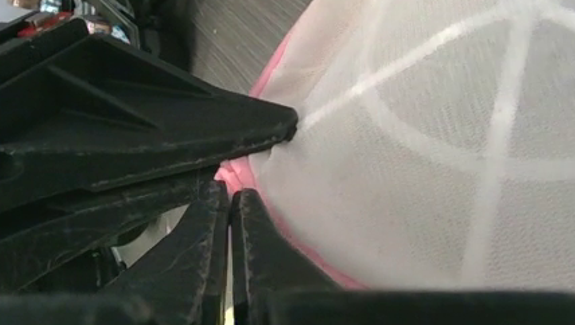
Relative to the camera, pixel (155,35) sits at a depth of 45.3 cm.
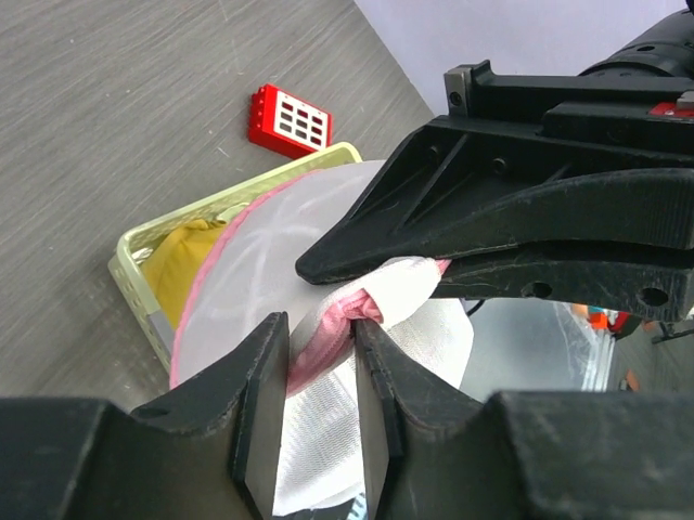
Relative to the camera, pixel (313,193) sits at a depth of 21.7 cm.
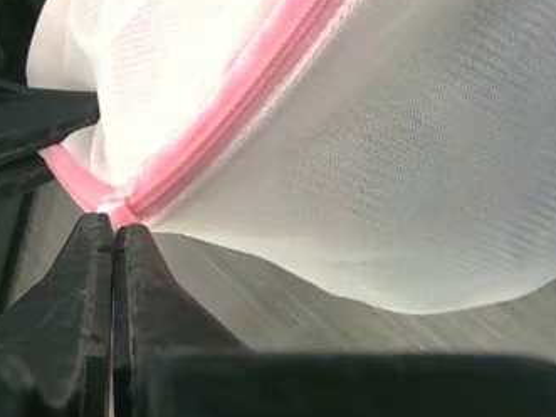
Relative to the camera, pixel (94,4) sits at a depth of 18.7 cm.
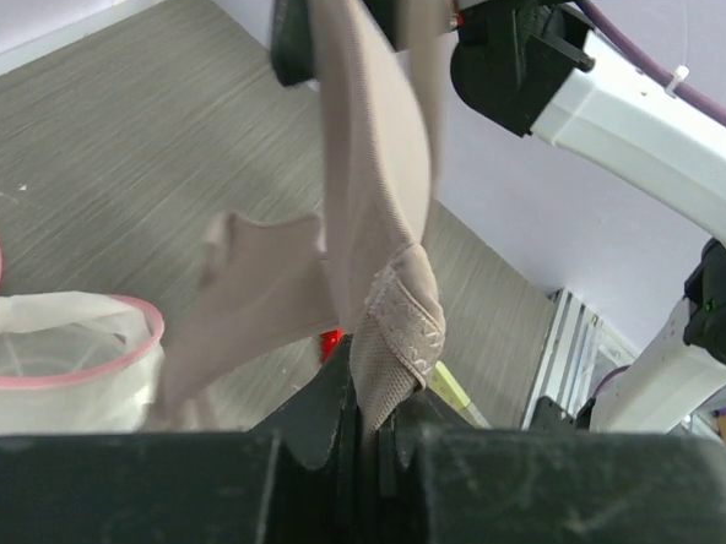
Relative to the camera, pixel (536,303) sits at a depth of 80.8 cm.
